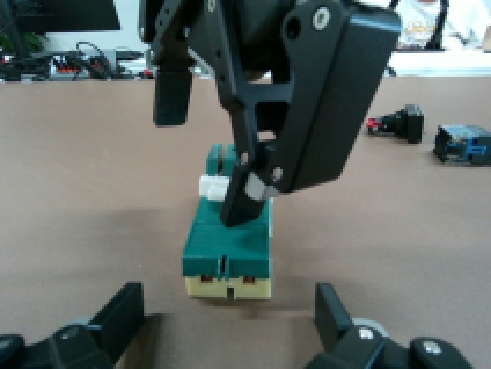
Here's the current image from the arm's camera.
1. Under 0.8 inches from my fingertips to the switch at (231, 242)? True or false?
False.
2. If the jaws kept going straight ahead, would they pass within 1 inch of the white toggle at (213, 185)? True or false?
False.
